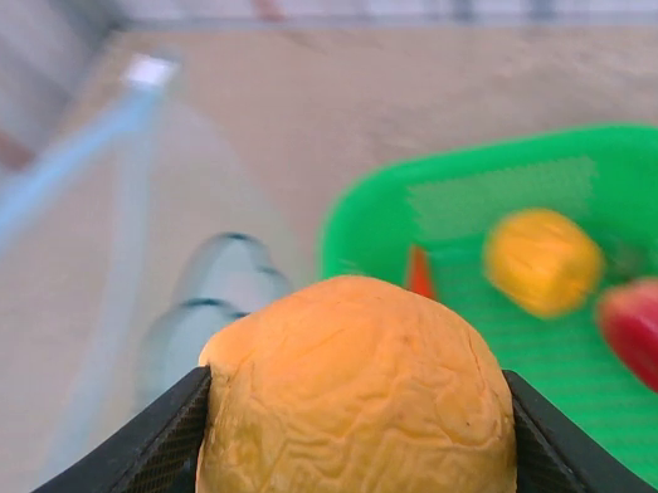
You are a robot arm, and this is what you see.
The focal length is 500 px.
Q: Give the pixel coordinates of the zip-top bag.
A: column 218, row 307
Q: Please tell me the depth of the carrot as seen from the camera. [centimeters] Round it.
A: 41 centimetres
Q: Point to an orange round fruit, then give the depth in centimeters.
A: column 352, row 415, 8 centimetres
